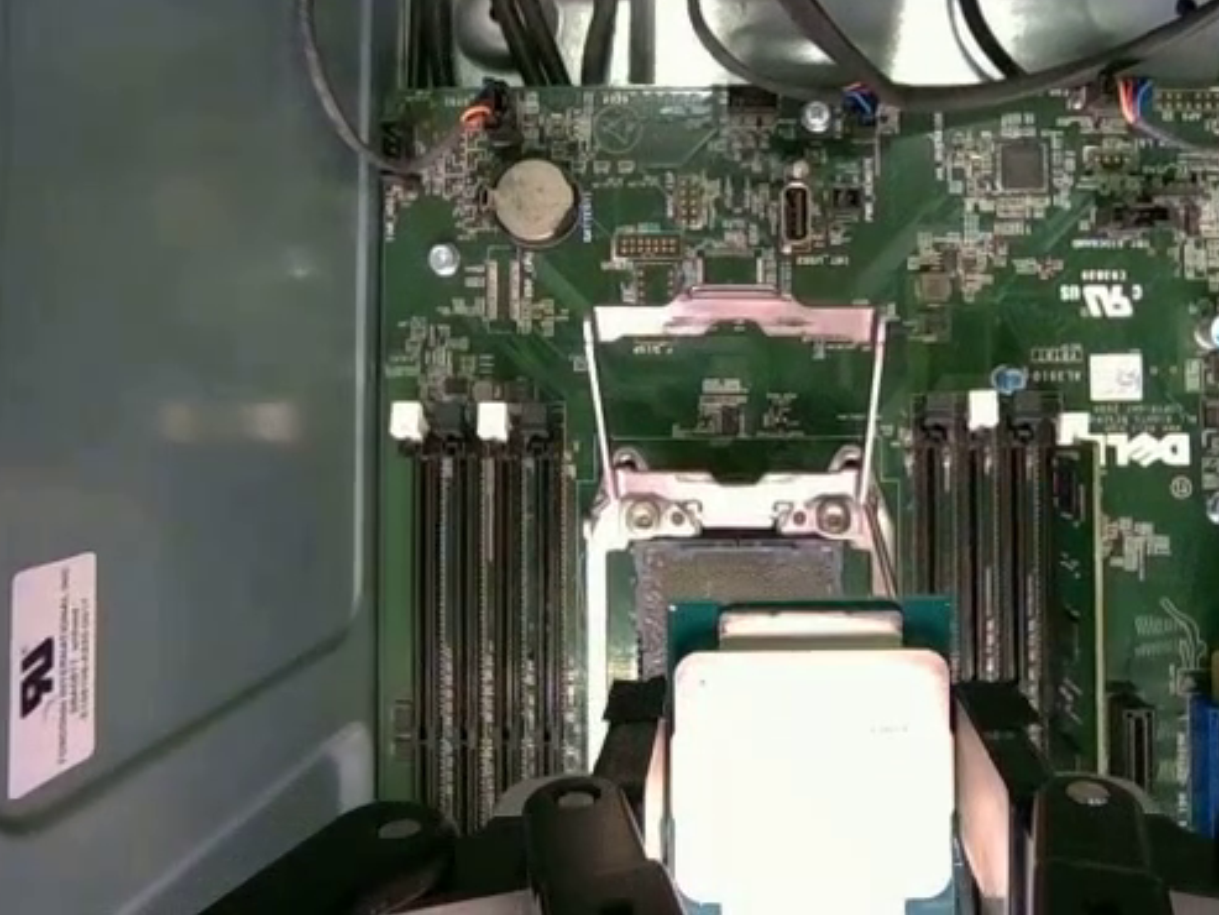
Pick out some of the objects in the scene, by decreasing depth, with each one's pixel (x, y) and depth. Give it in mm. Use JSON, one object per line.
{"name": "black memory slot", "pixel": [547, 515], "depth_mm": 242}
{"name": "black memory slot", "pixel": [428, 523], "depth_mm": 241}
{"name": "black memory slot", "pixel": [468, 537], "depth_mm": 241}
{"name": "black memory slot", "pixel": [505, 594], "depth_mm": 241}
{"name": "black memory slot", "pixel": [448, 463], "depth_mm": 241}
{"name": "black memory slot", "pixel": [987, 579], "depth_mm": 239}
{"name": "black memory slot", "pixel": [1029, 458], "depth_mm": 238}

